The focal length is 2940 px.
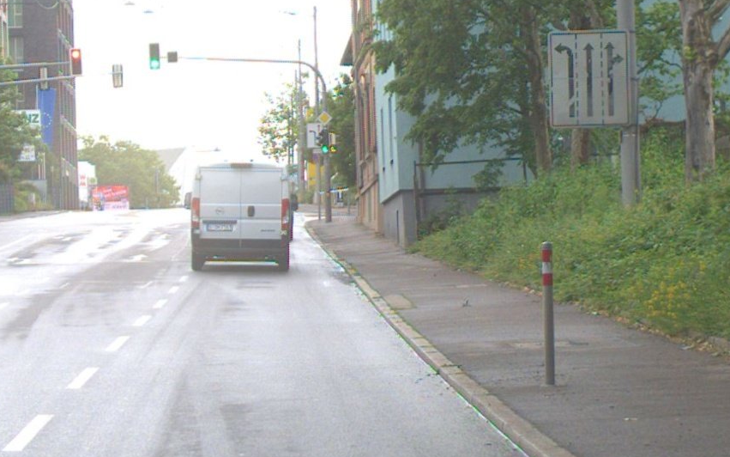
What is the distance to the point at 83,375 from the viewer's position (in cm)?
2571

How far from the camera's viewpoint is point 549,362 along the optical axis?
2494 centimetres

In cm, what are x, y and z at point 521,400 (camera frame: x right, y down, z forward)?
(112, 122, 2101)

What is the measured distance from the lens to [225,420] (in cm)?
2040

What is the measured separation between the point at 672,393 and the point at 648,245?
14.3 meters

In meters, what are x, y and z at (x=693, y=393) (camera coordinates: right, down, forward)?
(2.31, 1.16, 20.77)

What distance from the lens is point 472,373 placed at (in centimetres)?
2433

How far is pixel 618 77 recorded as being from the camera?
151ft

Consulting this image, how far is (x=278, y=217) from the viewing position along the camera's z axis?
5965cm

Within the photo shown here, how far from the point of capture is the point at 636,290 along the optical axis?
31702mm

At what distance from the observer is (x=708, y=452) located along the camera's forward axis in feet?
54.3

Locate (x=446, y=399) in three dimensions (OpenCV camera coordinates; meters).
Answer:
(0.62, 1.29, 22.25)

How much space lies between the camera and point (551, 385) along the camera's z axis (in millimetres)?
22469
